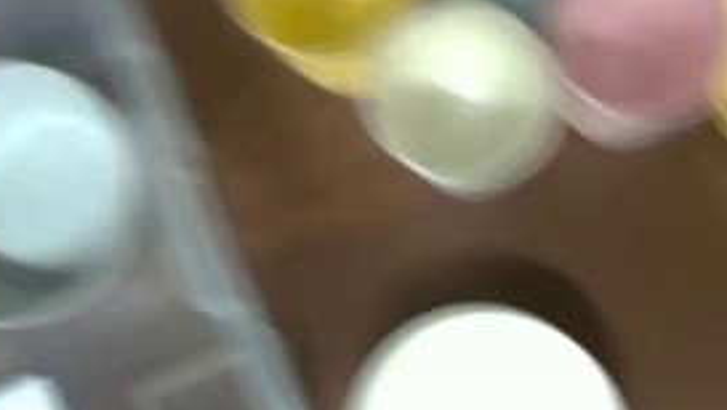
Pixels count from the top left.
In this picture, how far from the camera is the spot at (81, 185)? About 17.3 in
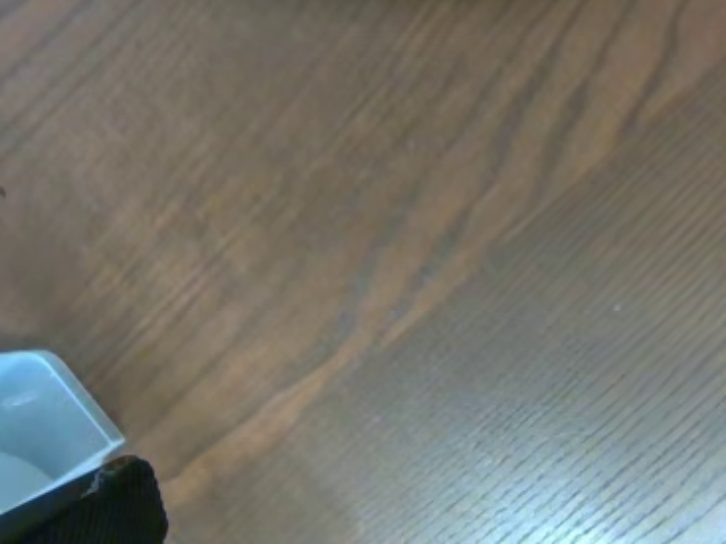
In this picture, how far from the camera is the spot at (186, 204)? About 12.6 in
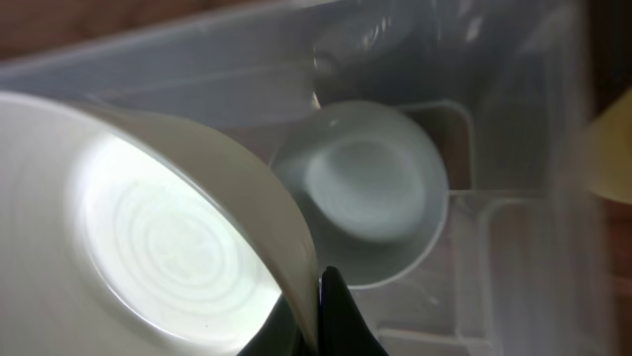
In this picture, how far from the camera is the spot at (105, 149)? About 4.3 in
